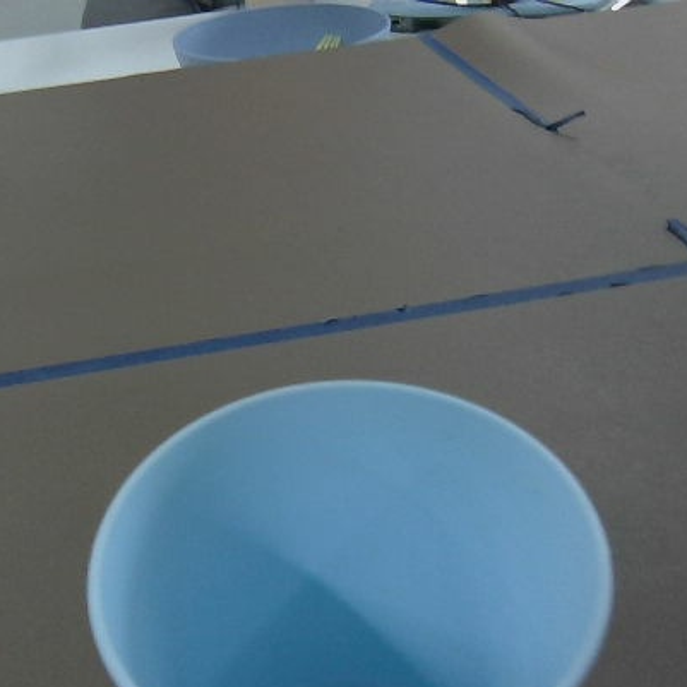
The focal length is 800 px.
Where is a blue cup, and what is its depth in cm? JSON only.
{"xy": [350, 581], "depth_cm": 16.8}
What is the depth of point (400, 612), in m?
0.169
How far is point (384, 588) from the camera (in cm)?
16.6
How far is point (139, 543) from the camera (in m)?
0.138
